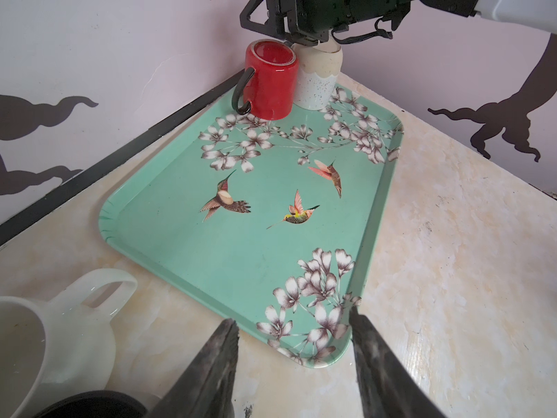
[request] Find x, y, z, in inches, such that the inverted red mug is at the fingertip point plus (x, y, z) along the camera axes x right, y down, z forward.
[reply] [-1.2, -8.6, 10.3]
